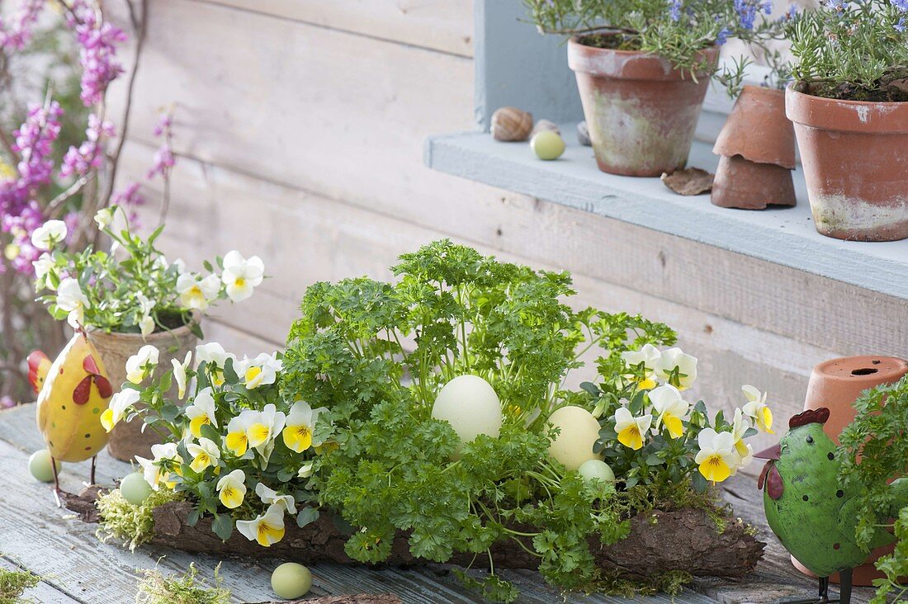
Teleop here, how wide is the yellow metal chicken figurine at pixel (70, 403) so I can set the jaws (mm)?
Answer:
Approximately 52mm.
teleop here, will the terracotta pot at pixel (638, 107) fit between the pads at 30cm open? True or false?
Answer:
true
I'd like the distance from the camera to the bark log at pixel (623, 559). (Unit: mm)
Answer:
The bark log at pixel (623, 559) sits about 1145mm away.
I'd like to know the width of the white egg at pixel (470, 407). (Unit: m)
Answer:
My estimate is 0.049m.
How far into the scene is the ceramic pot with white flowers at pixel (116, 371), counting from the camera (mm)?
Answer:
About 1346mm from the camera.
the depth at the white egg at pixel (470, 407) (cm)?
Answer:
The depth is 115.9cm.
